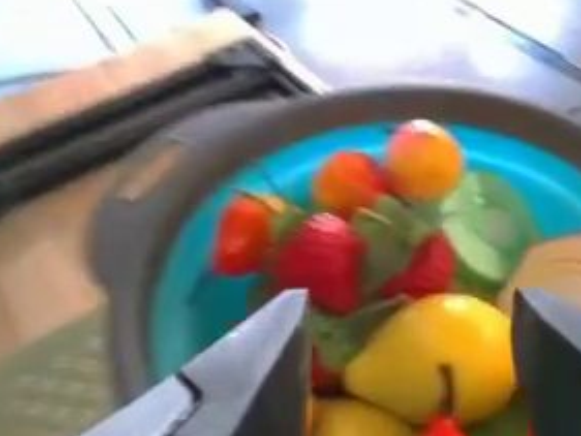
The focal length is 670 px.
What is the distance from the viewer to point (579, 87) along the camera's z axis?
2.013 metres

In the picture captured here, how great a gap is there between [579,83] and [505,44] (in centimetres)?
32.3

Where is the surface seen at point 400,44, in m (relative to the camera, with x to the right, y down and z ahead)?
(0.388, -0.610, 2.305)

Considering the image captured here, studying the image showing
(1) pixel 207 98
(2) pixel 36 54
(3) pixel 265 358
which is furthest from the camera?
(2) pixel 36 54

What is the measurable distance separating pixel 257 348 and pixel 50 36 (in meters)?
2.708

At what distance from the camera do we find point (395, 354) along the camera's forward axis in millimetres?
212

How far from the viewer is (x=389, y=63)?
7.314 feet

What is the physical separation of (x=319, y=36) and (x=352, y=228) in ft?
7.426

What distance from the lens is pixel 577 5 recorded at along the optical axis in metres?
2.359

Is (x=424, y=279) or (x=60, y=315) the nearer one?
(x=424, y=279)

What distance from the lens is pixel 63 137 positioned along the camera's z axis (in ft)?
2.186

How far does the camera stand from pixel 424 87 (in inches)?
11.01

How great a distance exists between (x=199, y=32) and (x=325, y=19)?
179.6cm

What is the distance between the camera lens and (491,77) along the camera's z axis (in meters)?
2.105

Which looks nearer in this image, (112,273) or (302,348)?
(302,348)

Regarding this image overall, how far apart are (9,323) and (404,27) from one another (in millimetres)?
2104

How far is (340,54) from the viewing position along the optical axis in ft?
7.534

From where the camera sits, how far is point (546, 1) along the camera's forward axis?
2395 mm

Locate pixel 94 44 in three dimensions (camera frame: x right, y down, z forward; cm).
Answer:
(-69.7, -62.5, 246.0)

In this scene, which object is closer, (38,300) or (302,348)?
(302,348)

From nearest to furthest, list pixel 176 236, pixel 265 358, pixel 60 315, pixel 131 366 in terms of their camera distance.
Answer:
1. pixel 265 358
2. pixel 131 366
3. pixel 176 236
4. pixel 60 315

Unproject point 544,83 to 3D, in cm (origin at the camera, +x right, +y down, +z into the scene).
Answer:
(81.0, -42.7, 204.4)

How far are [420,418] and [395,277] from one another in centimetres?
4.7
